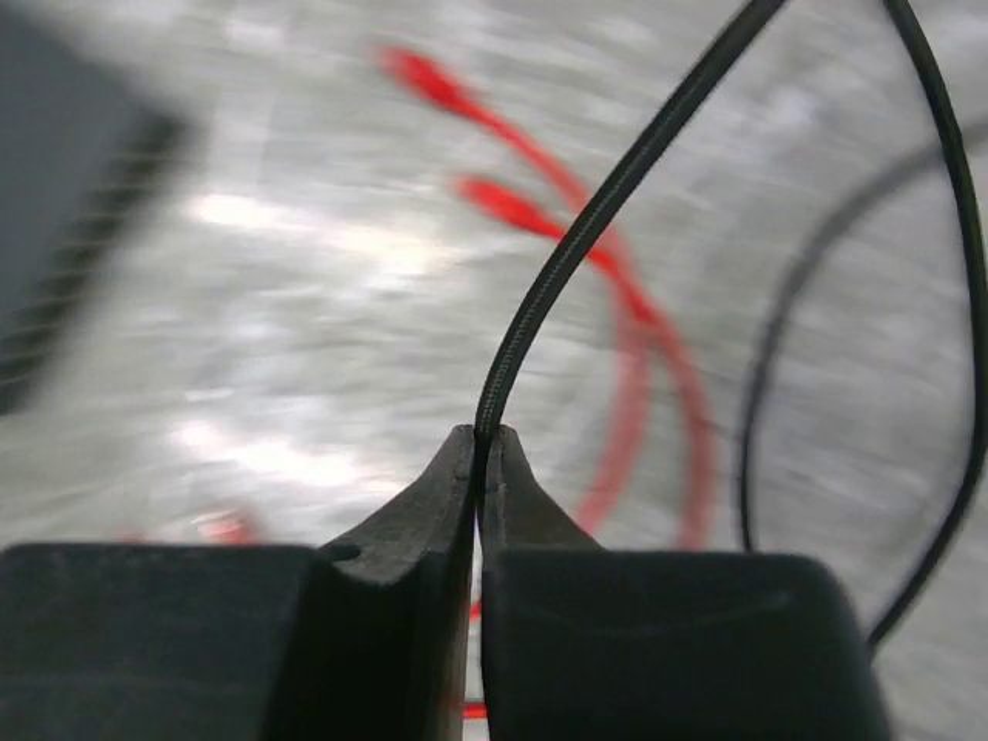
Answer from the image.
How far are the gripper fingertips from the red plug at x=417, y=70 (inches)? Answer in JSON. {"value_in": 7.3}
